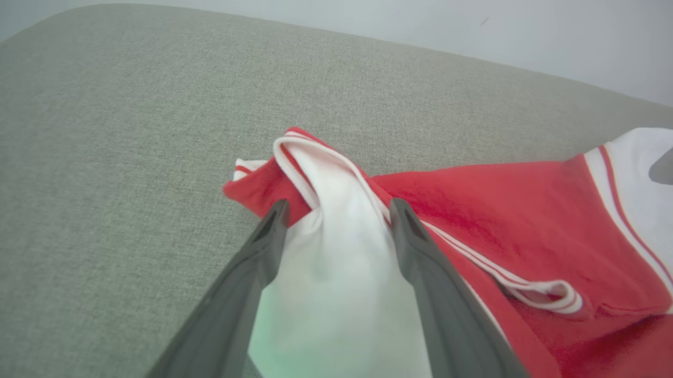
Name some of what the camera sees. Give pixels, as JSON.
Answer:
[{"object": "garment", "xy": [336, 252]}]

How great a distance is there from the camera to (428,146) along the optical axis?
195 millimetres

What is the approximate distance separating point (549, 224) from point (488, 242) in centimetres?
4.4

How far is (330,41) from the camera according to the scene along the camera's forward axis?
0.27 m

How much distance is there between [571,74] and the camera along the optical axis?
1.542ft

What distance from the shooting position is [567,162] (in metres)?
0.19

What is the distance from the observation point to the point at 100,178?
0.477 feet

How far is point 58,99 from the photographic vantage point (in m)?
0.17

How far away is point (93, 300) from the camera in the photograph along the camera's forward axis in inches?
4.54

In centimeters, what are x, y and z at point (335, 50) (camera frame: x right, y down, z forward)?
(-0.2, -15.3, 25.9)

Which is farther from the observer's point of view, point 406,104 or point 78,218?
point 406,104

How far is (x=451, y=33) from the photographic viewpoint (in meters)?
0.44

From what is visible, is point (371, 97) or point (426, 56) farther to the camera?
point (426, 56)

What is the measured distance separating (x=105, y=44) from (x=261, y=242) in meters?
0.29

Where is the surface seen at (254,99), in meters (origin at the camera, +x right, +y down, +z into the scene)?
(-0.065, -0.078, 0.197)

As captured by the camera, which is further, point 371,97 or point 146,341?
point 371,97

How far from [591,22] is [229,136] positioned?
24.02 inches

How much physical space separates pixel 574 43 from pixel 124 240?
684 mm
